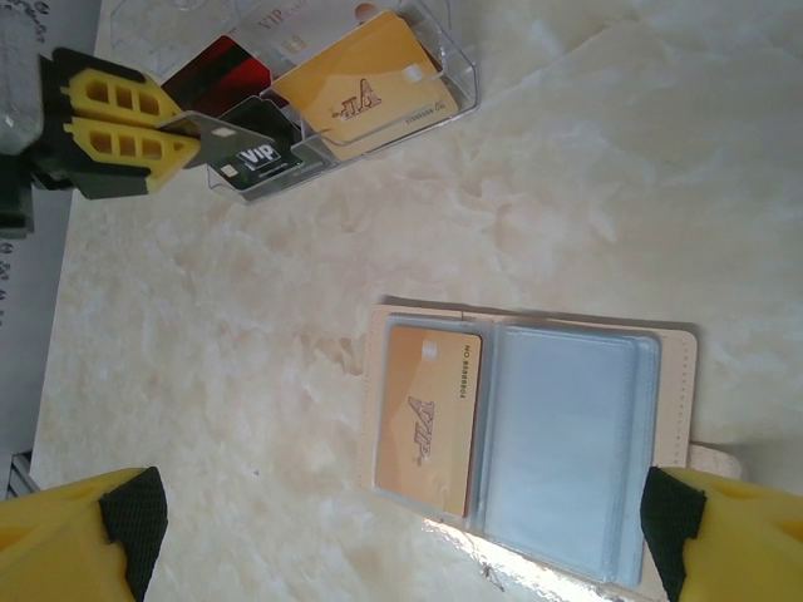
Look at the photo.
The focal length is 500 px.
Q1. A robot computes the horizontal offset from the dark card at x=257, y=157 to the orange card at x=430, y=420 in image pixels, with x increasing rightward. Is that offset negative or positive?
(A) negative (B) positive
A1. B

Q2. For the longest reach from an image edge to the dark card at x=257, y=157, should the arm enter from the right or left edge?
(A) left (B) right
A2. B

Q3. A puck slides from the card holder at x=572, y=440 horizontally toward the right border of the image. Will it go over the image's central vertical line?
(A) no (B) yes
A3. A

